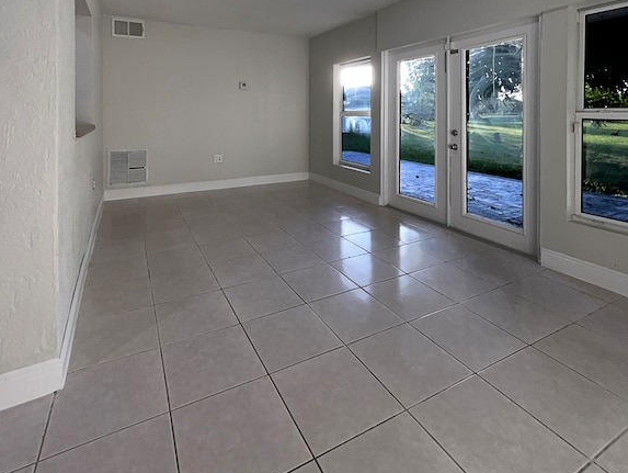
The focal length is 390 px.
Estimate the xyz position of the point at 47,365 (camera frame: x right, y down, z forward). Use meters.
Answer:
(-1.14, 0.55, 1.63)

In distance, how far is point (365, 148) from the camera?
5.66 metres

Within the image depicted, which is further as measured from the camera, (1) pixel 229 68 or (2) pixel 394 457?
(1) pixel 229 68

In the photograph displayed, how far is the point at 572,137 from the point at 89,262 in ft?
12.7

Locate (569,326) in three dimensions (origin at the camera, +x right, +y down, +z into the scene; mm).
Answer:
(1463, 514, 2260)

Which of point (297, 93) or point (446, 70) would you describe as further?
point (297, 93)

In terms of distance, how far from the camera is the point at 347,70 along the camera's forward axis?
19.4 ft

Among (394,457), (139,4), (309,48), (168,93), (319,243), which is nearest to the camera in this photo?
(394,457)

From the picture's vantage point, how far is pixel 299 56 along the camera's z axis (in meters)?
6.50

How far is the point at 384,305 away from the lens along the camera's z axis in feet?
8.18

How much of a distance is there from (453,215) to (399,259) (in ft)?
4.06

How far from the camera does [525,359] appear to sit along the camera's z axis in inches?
76.5

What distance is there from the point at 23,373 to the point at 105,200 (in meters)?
4.27

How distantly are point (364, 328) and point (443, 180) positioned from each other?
2.61 m

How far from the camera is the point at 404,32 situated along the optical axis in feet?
14.3

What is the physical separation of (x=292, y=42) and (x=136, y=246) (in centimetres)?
453

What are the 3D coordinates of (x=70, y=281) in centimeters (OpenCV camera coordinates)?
(-137, 25, 215)

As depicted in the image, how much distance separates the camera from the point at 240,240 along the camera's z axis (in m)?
3.76

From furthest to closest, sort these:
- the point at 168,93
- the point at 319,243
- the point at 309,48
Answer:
1. the point at 309,48
2. the point at 168,93
3. the point at 319,243

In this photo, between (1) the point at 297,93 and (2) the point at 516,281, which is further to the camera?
(1) the point at 297,93

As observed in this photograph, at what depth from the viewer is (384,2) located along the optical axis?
4.47 m

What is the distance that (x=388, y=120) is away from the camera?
4.97 metres

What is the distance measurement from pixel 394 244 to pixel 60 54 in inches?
114
